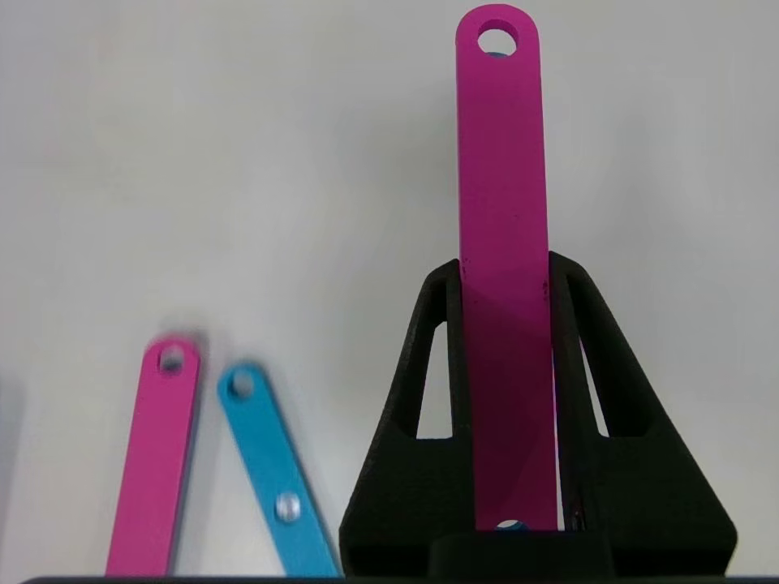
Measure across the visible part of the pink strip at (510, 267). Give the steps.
Real span ~ 2.0 cm
Opposite edges: (461, 269), (548, 266)
Span in pixels = sqrt((548 - 461)**2 + (269 - 266)**2) = 87 px
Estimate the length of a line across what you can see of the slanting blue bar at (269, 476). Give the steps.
Real span ~ 1.9 cm
Opposite edges: (252, 483), (299, 465)
Span in pixels = sqrt((299 - 252)**2 + (483 - 465)**2) = 50 px
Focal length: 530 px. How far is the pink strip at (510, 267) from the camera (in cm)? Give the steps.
Distance from the camera = focal length * real span / span in pixels = 530 * 2.0 / 87 = 12.2 cm
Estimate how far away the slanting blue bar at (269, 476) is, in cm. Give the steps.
Distance from the camera = focal length * real span / span in pixels = 530 * 1.9 / 50 = 20.1 cm
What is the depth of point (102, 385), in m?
0.204
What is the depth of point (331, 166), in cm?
23.0
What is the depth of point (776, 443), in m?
0.248
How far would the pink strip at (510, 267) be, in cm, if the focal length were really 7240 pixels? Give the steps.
Distance from the camera = focal length * real span / span in pixels = 7240 * 2.0 / 87 = 166.4 cm
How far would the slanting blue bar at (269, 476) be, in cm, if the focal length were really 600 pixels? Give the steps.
Distance from the camera = focal length * real span / span in pixels = 600 * 1.9 / 50 = 22.8 cm
